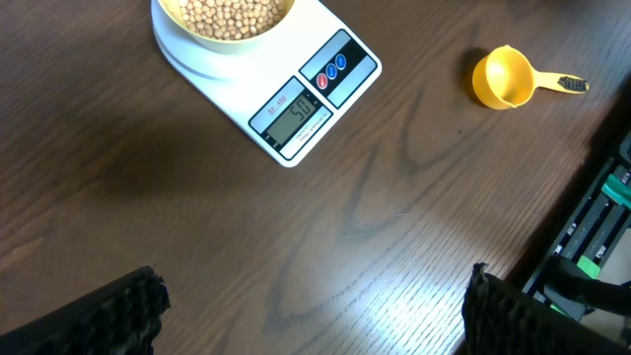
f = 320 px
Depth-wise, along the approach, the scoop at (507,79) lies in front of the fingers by 30cm.
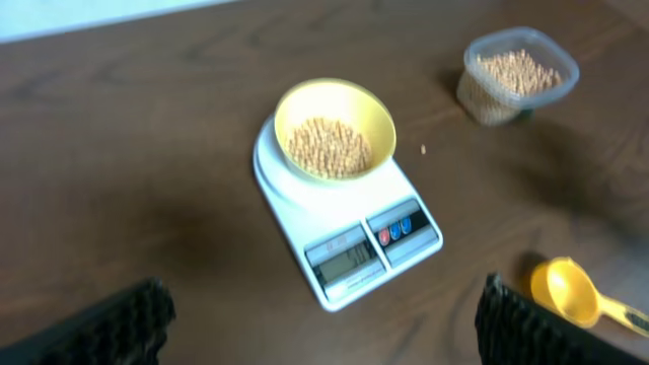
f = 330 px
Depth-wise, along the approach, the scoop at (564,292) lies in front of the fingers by 19cm.
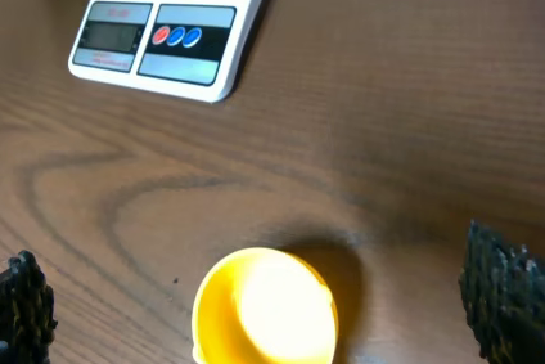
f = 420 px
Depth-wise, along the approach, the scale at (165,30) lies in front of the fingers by 22cm.
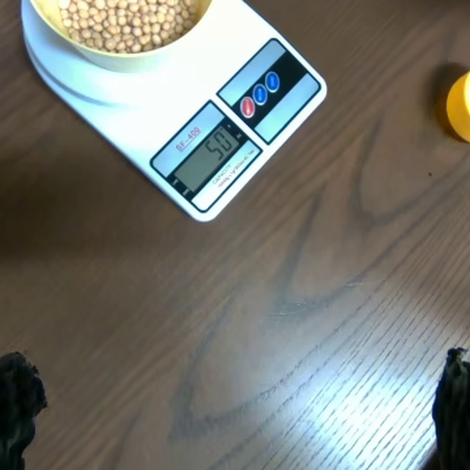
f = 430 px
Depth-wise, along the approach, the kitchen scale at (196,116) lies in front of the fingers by 25cm.
